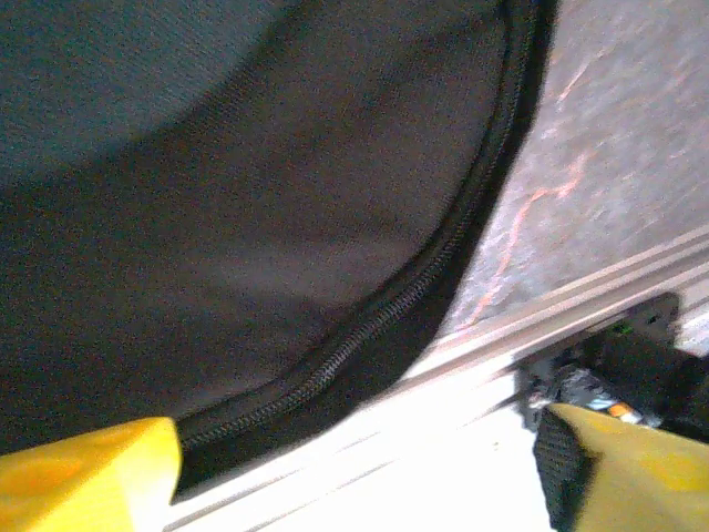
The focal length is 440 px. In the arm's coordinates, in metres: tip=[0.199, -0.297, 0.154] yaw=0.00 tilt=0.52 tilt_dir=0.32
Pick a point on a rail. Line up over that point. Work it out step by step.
Rail: pixel (421, 456)
Where the gripper would land: (218, 264)
Offset right in the picture ~ 0.129 m
Offset up in the picture ~ -0.168 m
Picture right, in the arm's axes = (cos(yaw), sin(yaw)) = (cos(0.00), sin(0.00)) = (1.000, 0.000)
Picture up, in the arm's axes = (-sin(yaw), cos(yaw)) = (0.000, 1.000)
Move = offset right * picture right + offset up * picture up = 0.129 * (1.000, 0.000) + (-0.168) * (0.000, 1.000) = (0.129, -0.168) m
Target = tip + move = (0.199, -0.297) + (0.129, -0.168) = (0.328, -0.465) m
Distance to move = sqrt(0.129**2 + (-0.168)**2) = 0.212 m
Already lined up (within 0.02 m)? 0.212 >= 0.02, so no
